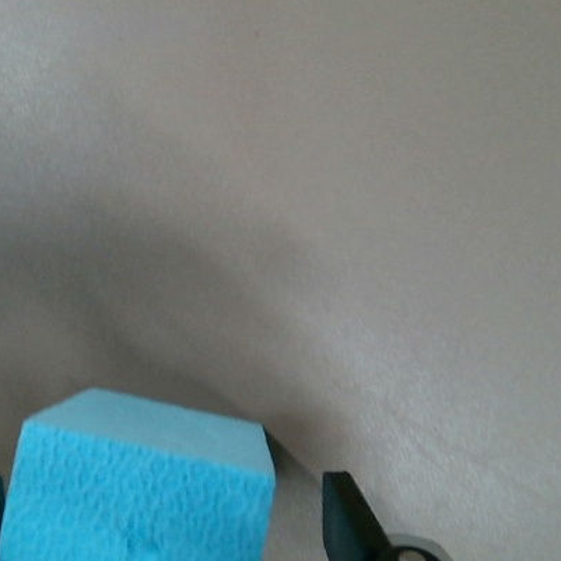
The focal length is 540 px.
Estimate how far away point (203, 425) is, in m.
0.156
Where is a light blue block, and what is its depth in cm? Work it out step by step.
Position in the image: (139, 505)
Edges: (9, 496), (263, 543)
Size in pixels = sqrt((263 - 9)^2 + (543 - 496)^2) = 258 px
True size ≈ 5.6 cm
Depth = focal length * true size / size in pixels = 540 * 5.6 / 258 = 11.7 cm
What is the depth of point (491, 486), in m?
0.171
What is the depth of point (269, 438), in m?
0.176
